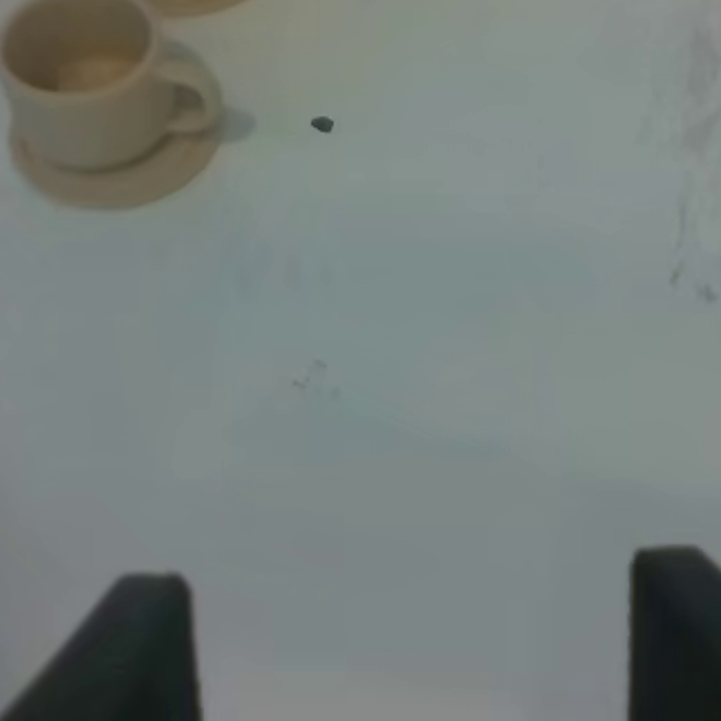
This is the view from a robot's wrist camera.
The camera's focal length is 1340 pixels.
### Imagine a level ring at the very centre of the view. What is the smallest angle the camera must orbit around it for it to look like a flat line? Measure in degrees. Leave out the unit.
57

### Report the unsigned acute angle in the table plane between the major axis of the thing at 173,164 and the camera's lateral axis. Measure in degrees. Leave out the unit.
5

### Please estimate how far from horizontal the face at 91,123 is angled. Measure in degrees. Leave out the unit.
90

